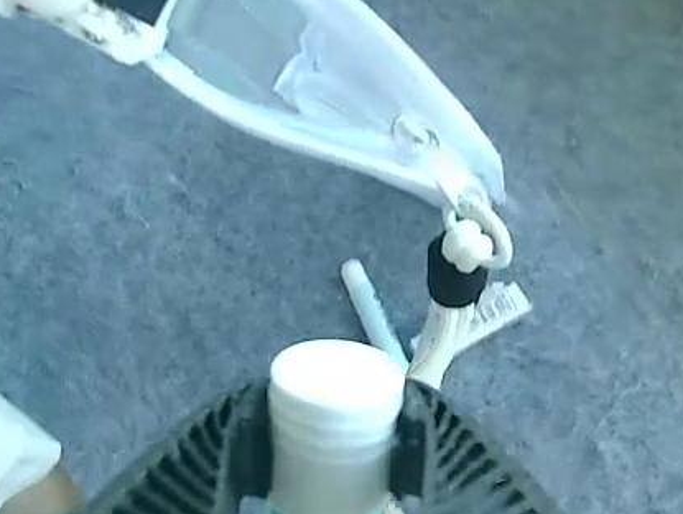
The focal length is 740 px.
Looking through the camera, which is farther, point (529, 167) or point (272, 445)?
point (529, 167)

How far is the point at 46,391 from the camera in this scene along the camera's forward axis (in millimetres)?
347

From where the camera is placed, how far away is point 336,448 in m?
0.113

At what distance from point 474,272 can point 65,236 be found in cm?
24.3

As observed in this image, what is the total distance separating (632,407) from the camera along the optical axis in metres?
0.351

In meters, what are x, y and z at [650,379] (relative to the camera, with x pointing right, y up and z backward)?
(0.150, -0.060, -0.356)

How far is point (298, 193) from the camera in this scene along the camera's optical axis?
1.270 ft

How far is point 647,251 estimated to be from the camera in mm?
381

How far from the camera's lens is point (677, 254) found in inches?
14.99

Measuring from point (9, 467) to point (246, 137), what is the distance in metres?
0.204

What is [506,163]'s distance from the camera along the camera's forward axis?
0.397 metres

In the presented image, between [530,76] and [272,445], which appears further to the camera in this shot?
[530,76]

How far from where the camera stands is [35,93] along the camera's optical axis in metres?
0.403

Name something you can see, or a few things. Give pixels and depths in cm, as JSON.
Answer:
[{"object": "glue stick", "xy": [323, 488], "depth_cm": 11.6}]

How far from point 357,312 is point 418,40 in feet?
0.552

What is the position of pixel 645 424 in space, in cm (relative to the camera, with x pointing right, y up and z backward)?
(14.5, -7.9, -34.8)

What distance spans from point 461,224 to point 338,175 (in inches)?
7.95

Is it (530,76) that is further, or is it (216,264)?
(530,76)
